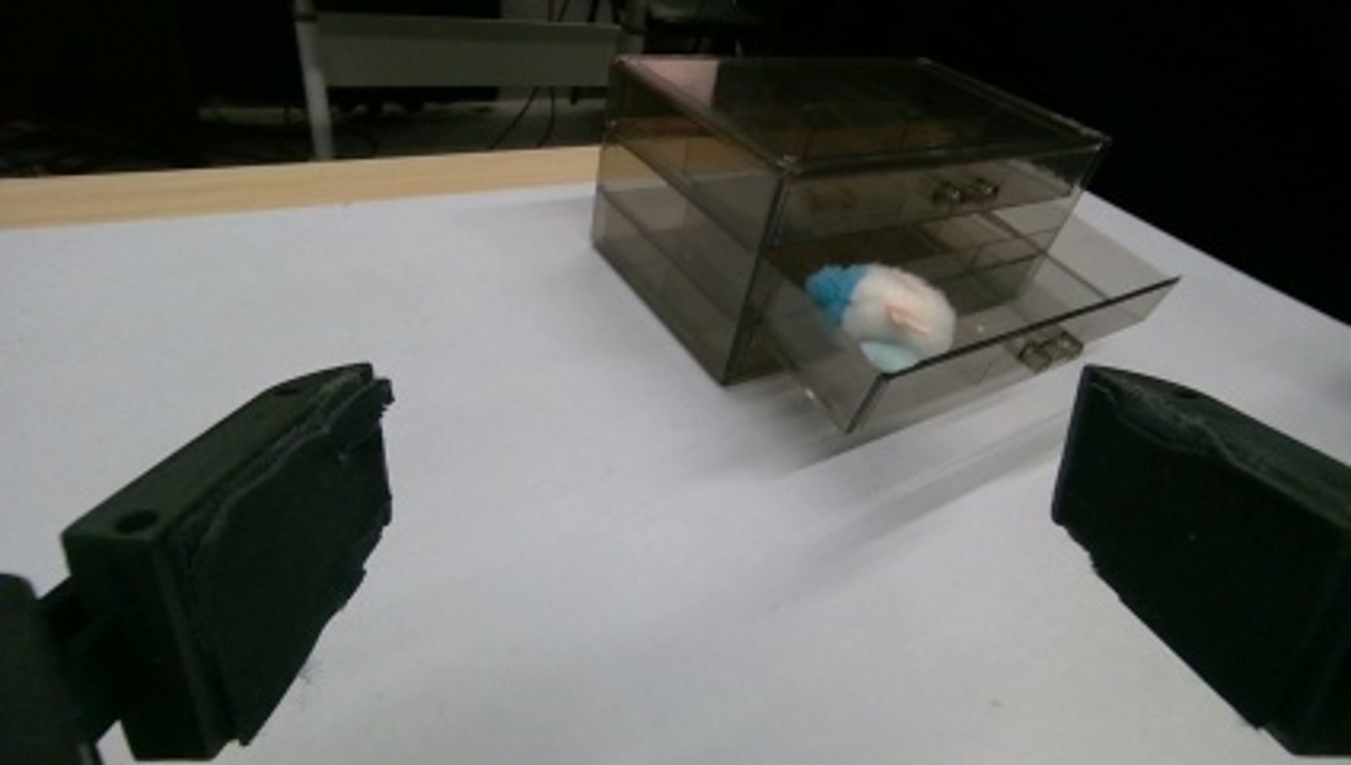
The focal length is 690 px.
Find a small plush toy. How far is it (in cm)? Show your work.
Position in the image: (887, 310)
Endpoints: (847, 265), (933, 355)
Apparent size = sqrt((933 - 847)**2 + (355 - 265)**2) = 124 px
Real size ~ 4.8 cm
Distance = focal length * real size / apparent size = 690 * 4.8 / 124 = 26.7 cm
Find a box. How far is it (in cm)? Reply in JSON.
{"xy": [794, 167], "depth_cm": 25.6}
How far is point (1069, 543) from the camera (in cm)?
28.0
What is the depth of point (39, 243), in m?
0.309
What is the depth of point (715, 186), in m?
0.286
